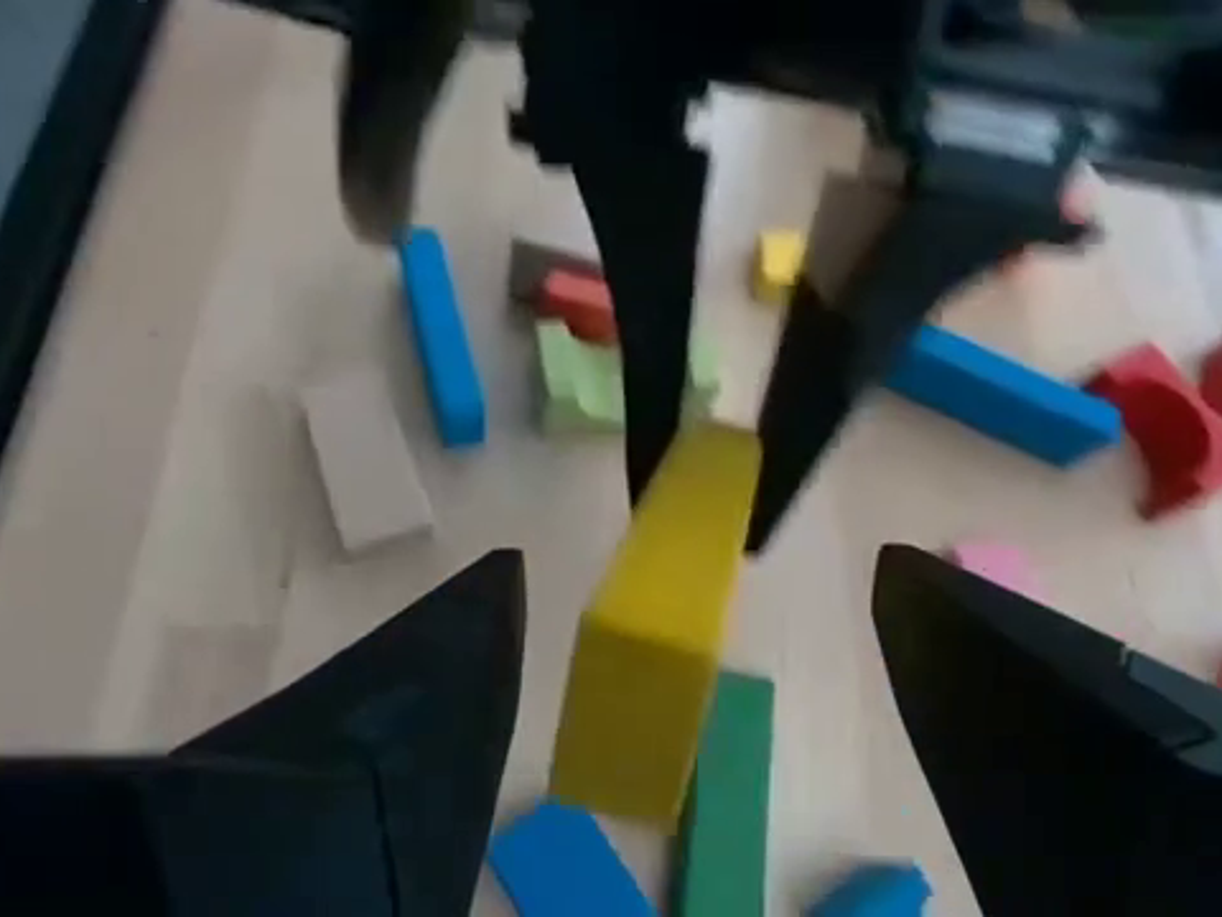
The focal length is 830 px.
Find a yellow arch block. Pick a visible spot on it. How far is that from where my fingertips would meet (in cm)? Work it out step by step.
Where the fingertips would meet: pixel (692, 598), depth ~ 10.9 cm
Yellow arch block: pixel (642, 683), depth ~ 9.0 cm
Forward = object depth - fingertip depth = 9.0 - 10.9 = -1.9 cm
Right of the fingertips ~ -0.7 cm
Down from the fingertips ~ 0.6 cm
Straight-line distance = sqrt(forward**2 + right**2 + down**2) = sqrt((-1.9)**2 + (-0.7)**2 + 0.6**2) = 2.1 cm
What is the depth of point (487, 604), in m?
0.088
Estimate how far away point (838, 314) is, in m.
0.134
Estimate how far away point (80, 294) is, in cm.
29.2
